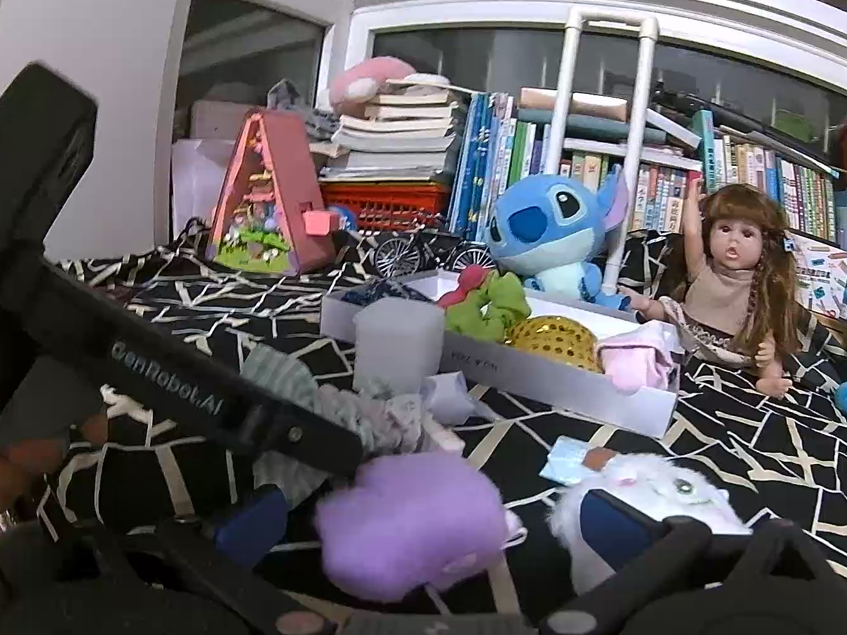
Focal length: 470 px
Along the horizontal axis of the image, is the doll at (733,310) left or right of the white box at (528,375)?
right

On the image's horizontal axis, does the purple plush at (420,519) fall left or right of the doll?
left

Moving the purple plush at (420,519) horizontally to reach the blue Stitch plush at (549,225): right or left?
right

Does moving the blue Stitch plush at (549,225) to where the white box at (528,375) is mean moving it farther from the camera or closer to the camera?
closer

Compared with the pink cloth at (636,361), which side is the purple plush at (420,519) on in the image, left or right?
left

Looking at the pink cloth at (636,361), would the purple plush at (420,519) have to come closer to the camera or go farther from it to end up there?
farther

